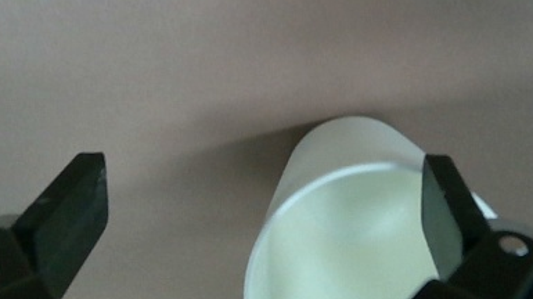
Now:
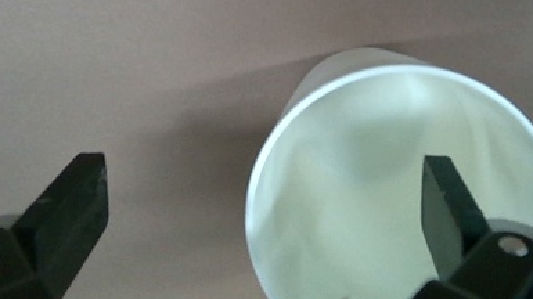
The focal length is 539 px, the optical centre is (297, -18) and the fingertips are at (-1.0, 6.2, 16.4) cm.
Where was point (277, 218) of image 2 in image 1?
[273, 289]
